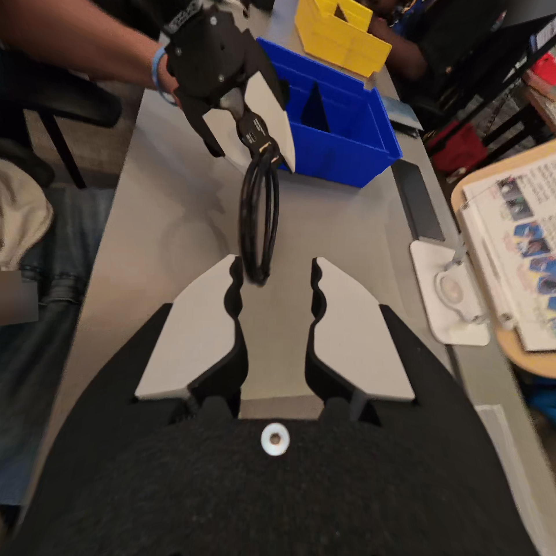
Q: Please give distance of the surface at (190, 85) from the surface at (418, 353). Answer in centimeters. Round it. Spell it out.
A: Twenty-eight centimetres
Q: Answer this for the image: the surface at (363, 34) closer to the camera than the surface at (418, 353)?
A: No
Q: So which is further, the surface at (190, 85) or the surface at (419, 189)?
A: The surface at (419, 189)
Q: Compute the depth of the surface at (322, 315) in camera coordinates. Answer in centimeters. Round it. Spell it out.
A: Nine centimetres
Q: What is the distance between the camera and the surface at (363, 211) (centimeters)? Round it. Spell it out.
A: Fifty-one centimetres
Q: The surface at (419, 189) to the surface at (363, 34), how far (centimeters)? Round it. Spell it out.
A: Fifty-two centimetres
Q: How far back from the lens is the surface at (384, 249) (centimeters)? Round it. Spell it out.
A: Forty-nine centimetres
